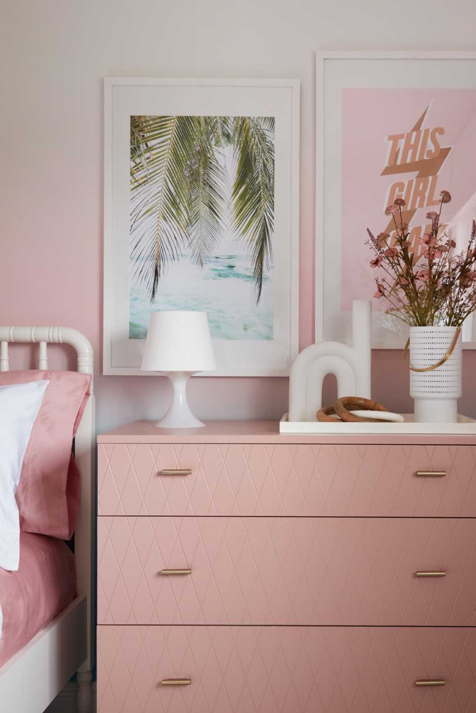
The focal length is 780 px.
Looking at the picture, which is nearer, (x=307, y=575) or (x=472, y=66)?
(x=307, y=575)

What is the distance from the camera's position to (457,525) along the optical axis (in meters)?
1.82

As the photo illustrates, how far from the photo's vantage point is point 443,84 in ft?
7.66

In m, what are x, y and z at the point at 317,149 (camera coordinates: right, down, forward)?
(0.24, -0.62, 2.36)

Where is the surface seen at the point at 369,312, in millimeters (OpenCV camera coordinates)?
(359, -119, 2115)

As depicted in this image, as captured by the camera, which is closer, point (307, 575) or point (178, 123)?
point (307, 575)

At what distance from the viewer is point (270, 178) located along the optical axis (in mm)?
2378

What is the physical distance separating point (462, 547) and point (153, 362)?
0.93 meters

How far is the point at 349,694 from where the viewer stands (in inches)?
71.8

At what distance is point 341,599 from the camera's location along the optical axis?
1835 millimetres

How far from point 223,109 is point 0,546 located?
4.58 ft

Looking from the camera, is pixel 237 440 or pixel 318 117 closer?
pixel 237 440

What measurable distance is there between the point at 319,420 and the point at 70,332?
2.65 ft

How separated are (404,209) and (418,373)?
58 centimetres

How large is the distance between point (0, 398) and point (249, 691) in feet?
3.09

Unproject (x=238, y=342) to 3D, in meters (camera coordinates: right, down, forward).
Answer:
(0.00, -0.04, 2.37)

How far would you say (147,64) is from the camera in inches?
95.6

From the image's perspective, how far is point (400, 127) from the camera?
2.35 m

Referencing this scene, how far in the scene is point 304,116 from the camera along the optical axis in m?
2.39

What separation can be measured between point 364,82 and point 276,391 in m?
0.96

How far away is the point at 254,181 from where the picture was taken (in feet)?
7.81
